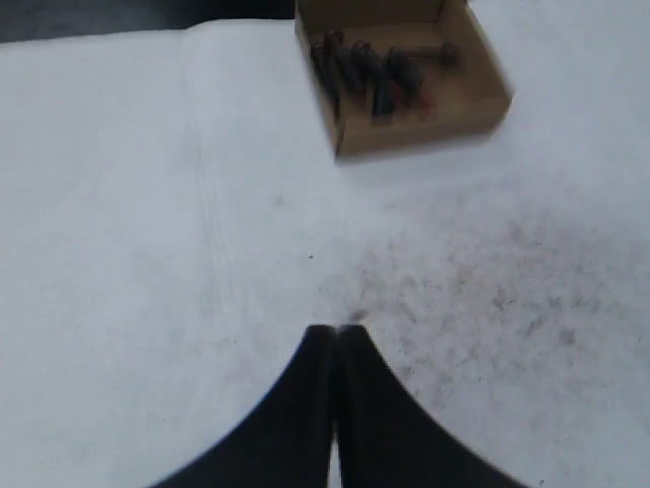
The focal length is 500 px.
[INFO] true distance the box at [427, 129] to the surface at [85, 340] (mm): 308
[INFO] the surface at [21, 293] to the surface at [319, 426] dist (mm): 361
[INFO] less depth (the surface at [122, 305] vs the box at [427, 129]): surface at [122, 305]
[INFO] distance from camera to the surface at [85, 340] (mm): 352
